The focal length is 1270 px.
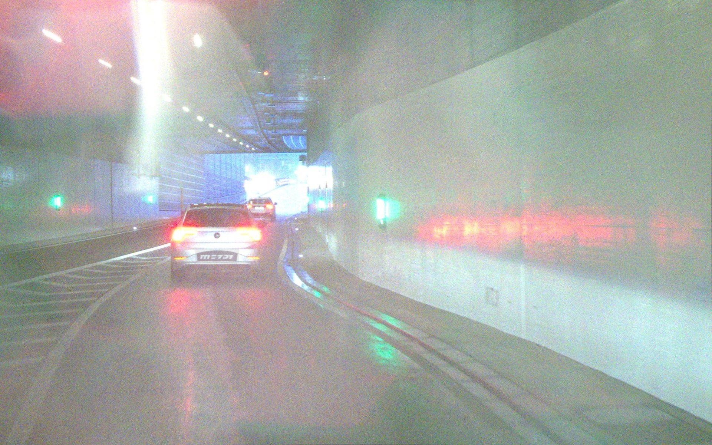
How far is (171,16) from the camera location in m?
23.4

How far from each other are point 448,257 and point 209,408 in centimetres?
810

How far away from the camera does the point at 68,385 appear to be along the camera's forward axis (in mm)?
10774

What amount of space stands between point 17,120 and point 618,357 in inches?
1235

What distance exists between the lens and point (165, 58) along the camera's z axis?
31.8 meters

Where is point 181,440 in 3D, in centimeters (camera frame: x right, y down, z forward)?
(-112, 143, 822)

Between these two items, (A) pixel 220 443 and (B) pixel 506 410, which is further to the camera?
(B) pixel 506 410

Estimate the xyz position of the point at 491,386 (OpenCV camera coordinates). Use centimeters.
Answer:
(115, 139, 1059)

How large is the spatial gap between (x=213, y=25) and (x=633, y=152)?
56.3 feet

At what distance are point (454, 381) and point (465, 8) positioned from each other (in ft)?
20.5

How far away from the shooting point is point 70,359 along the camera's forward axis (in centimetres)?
1227

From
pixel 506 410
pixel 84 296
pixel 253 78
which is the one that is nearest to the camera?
pixel 506 410

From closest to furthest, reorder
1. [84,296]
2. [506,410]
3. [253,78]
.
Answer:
1. [506,410]
2. [84,296]
3. [253,78]

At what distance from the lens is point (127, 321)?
16.4m

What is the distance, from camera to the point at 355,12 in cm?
2427

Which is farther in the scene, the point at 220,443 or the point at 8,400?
the point at 8,400

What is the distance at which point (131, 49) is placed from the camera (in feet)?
97.5

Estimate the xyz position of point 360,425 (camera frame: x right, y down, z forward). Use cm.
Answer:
(5, 142, 875)

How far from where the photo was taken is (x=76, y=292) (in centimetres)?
2112

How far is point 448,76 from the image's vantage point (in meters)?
16.8

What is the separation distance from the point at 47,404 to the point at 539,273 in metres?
5.39

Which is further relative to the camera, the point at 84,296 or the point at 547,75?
the point at 84,296

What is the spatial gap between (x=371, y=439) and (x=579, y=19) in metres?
4.85
